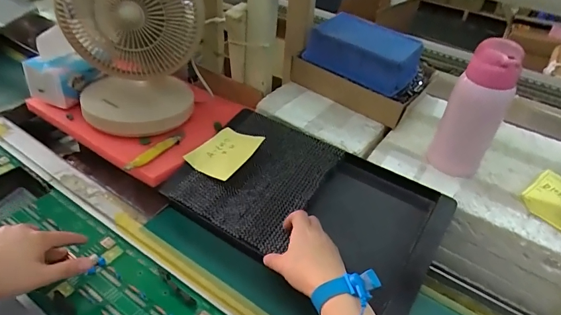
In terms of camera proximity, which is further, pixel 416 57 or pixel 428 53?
pixel 428 53

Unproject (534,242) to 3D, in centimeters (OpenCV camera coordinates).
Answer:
(34.4, 11.5, 51.9)

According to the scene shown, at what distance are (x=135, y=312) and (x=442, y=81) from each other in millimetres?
672

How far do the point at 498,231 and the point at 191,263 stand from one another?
43.1cm

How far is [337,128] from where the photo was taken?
25.79 inches

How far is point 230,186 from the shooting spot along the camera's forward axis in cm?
54.7

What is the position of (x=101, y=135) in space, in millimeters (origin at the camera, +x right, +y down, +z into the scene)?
(-295, -36, 628)

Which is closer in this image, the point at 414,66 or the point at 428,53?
the point at 414,66

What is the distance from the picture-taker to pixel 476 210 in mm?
553

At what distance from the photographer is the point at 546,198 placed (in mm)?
569

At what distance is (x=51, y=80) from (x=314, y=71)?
1.498 feet

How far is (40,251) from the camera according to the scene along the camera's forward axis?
425mm

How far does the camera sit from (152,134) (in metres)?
0.630

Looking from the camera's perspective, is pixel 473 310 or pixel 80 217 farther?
pixel 80 217

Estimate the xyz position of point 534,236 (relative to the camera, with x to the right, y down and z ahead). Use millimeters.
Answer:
(347, 108, 523)

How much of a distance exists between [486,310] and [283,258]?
27.1 centimetres

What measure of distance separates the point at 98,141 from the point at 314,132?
1.189 feet

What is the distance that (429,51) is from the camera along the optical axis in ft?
3.596

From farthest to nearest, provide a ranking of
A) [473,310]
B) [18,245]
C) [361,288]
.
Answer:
[473,310], [18,245], [361,288]

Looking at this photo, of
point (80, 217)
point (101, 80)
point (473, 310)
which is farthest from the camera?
point (101, 80)

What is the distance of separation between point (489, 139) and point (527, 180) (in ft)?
0.325

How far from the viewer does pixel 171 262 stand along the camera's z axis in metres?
0.496

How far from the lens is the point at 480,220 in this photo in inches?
21.60
